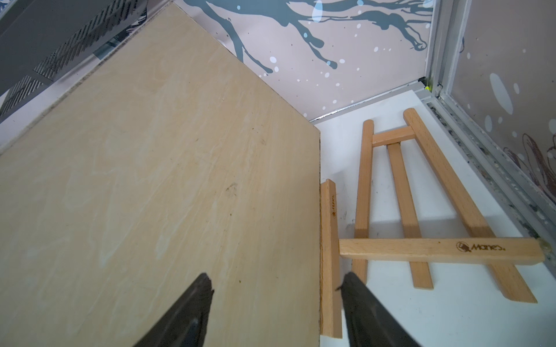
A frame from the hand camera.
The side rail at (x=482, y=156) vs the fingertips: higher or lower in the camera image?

Higher

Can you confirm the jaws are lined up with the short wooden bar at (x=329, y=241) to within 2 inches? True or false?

False

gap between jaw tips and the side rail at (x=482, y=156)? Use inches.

16.1 inches

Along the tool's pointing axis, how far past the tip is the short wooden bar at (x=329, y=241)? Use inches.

5.4 inches

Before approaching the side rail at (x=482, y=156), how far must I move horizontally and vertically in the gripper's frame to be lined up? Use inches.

13.1 inches to the right; 1.3 inches down

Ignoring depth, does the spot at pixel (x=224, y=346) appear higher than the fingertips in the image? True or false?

False

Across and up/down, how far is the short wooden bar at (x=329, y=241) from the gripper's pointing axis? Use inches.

2.8 inches to the right; 4.3 inches down

